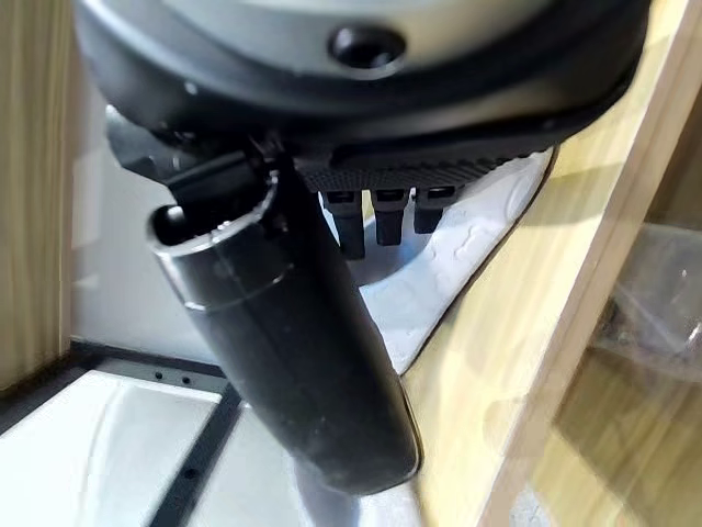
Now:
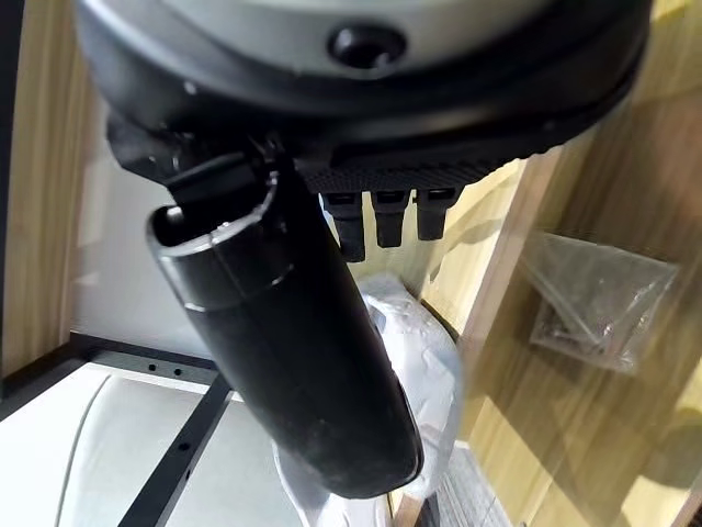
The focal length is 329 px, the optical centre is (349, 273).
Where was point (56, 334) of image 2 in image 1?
[54, 343]
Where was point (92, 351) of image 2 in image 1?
[94, 359]
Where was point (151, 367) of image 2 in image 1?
[158, 375]
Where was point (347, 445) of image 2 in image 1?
on the gripper
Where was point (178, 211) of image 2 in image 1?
on the gripper
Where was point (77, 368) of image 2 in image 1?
[78, 377]
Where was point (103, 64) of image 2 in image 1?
on the gripper
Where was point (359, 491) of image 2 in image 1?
on the gripper
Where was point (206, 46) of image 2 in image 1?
on the gripper
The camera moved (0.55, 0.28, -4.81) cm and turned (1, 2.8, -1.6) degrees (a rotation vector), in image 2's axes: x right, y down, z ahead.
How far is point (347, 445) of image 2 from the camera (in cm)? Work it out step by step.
Same point in image 1: it moves with the camera, so can't triangulate
Depth ≈ 9.1 cm
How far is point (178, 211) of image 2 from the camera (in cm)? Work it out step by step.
Same point in image 1: it moves with the camera, so can't triangulate
Depth ≈ 6.6 cm
